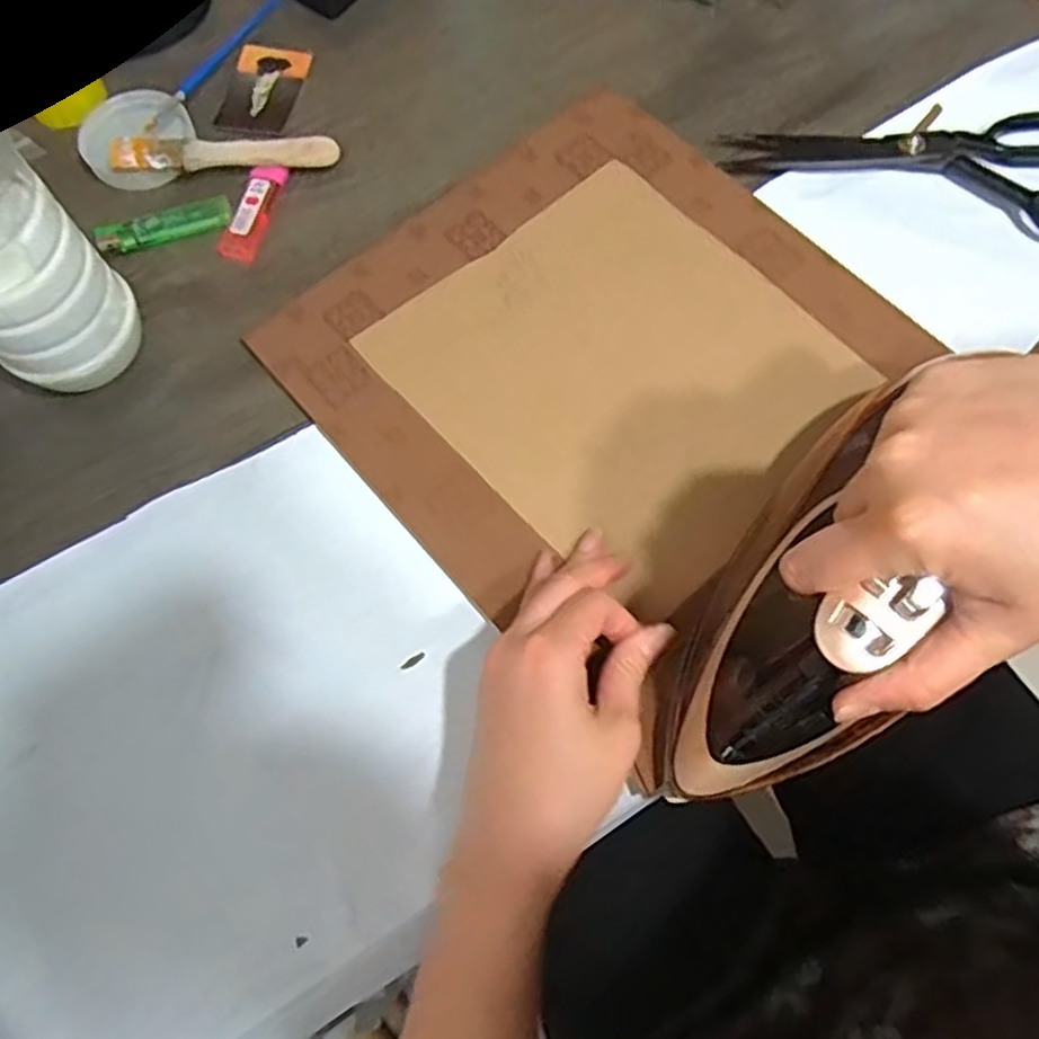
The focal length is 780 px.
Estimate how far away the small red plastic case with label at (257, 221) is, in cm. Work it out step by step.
Edges: (273, 166), (232, 260)
True size parallel to the image plane ≈ 6.4 cm
Apparent size = √((273 - 232)² + (260 - 166)²) = 103 px
Depth = focal length · true size / apparent size = 780 · 6.4 / 103 = 48.5 cm
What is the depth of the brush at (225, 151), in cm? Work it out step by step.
Edges: (108, 154), (342, 154)
True size parallel to the image plane ≈ 14.9 cm
Apparent size = 342 - 108 = 234 px
Depth = focal length · true size / apparent size = 780 · 14.9 / 234 = 49.7 cm
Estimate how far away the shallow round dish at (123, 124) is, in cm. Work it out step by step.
Edges: (77, 135), (196, 135)
True size parallel to the image plane ≈ 7.8 cm
Apparent size = 196 - 77 = 119 px
Depth = focal length · true size / apparent size = 780 · 7.8 / 119 = 51.1 cm
